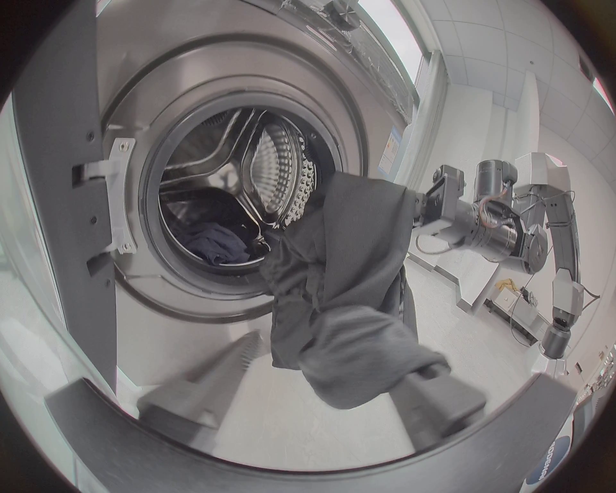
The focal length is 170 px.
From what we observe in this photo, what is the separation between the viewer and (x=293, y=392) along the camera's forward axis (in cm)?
38.2

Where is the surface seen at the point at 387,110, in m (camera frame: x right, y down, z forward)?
(0.161, -0.272, 0.257)

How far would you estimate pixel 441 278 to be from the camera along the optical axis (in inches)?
74.62

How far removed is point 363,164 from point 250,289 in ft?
1.071

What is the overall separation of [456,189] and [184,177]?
53.1cm

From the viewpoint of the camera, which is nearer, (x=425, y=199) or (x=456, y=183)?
(x=456, y=183)

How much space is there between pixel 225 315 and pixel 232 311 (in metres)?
0.016

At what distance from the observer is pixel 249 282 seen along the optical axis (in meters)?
0.296

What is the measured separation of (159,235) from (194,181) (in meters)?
0.292

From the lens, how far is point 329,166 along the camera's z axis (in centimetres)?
27.5

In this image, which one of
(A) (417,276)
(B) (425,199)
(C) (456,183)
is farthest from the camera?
(A) (417,276)

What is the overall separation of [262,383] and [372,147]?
25.52 inches

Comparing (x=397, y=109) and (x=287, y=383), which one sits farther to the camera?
(x=287, y=383)

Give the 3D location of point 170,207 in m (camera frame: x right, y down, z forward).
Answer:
(-0.379, -0.104, 0.371)

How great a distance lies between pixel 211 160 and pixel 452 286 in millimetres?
2684

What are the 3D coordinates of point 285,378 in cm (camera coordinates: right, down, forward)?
(-6.7, 40.0, 41.5)

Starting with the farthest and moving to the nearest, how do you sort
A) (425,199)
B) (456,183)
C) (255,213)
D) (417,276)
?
1. (417,276)
2. (255,213)
3. (425,199)
4. (456,183)

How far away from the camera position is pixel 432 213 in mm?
155

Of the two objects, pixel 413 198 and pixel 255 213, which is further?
pixel 255 213

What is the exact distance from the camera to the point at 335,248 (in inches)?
6.45

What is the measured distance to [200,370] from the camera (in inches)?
12.05

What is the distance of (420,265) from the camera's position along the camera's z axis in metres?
2.099

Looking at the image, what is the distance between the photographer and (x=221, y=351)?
12.71 inches
